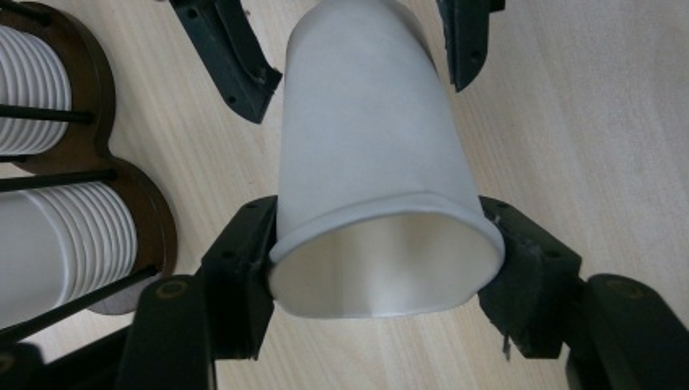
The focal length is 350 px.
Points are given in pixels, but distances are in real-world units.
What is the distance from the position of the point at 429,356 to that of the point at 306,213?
16.3 cm

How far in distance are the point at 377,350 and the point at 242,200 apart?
4.62 inches

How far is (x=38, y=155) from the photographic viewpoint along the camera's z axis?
0.755ft

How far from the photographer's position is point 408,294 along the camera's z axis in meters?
0.095

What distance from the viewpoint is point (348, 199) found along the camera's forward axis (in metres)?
0.062

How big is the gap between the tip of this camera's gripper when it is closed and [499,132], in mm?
95

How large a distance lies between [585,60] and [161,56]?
0.227m

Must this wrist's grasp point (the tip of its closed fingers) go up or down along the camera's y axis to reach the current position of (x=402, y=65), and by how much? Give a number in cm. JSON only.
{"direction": "up", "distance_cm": 3.6}

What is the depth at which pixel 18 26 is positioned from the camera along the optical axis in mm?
217

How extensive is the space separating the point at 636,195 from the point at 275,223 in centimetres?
16.8

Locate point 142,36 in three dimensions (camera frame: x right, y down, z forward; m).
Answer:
(-0.123, -0.096, 0.213)

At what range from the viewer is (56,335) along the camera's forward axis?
26.9 cm

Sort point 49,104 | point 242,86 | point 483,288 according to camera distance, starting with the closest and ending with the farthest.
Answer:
point 483,288 < point 242,86 < point 49,104

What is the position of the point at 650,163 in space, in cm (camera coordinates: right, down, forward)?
(13.8, -1.4, 15.6)

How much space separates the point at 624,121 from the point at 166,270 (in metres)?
0.260

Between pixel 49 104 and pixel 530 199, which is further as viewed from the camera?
pixel 49 104

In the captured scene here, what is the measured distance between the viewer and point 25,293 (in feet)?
0.539

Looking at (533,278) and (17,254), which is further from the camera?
(17,254)

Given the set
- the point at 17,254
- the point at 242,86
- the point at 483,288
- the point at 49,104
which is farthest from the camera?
the point at 49,104

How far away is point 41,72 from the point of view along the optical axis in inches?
7.92

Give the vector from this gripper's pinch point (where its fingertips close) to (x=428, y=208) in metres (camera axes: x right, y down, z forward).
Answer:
(0.004, -0.004, -0.052)

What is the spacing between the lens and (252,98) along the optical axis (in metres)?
0.117

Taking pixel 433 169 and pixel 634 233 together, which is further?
pixel 634 233

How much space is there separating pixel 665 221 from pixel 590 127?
0.054 meters

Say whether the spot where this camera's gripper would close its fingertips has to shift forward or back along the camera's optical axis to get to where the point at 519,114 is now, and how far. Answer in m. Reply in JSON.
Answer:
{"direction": "forward", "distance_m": 0.055}

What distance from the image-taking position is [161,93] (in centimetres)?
21.5

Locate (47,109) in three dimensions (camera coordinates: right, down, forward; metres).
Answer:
(-0.162, -0.046, 0.191)
